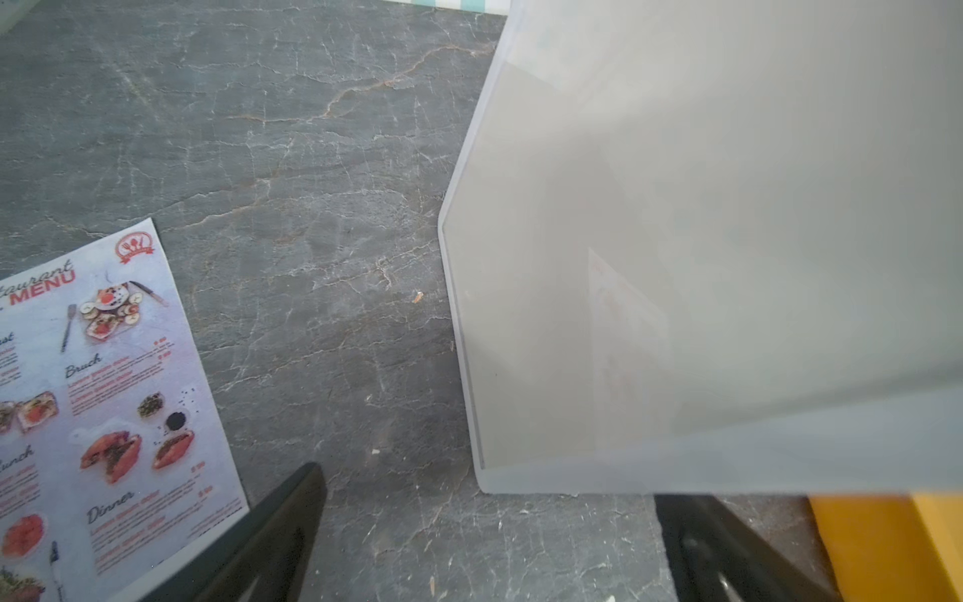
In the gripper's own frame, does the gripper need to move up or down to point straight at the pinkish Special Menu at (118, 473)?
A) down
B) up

A

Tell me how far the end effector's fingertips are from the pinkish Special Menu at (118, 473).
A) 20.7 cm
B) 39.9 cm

A

